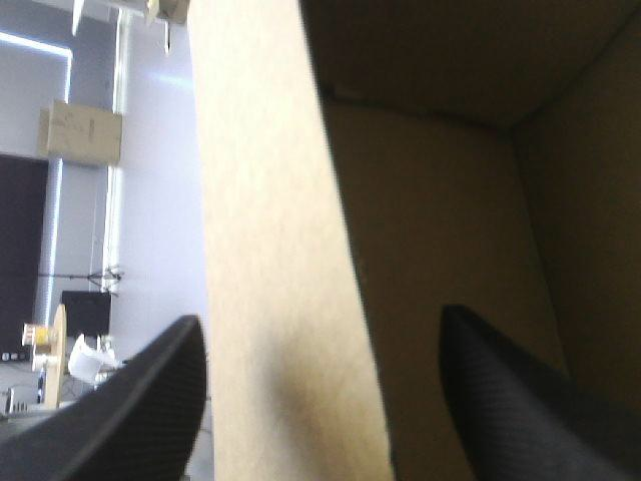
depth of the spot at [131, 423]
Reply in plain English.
The camera is 0.08 metres from the spot at [131, 423].
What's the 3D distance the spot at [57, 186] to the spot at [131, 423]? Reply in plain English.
They're about 3.91 metres apart.
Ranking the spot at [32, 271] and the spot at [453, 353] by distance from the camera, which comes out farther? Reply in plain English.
It's the spot at [32, 271].
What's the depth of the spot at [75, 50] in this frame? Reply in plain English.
Looks like 3.86 metres.
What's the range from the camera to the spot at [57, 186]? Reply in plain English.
Estimated at 3.54 metres.
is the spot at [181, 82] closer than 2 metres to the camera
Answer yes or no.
no
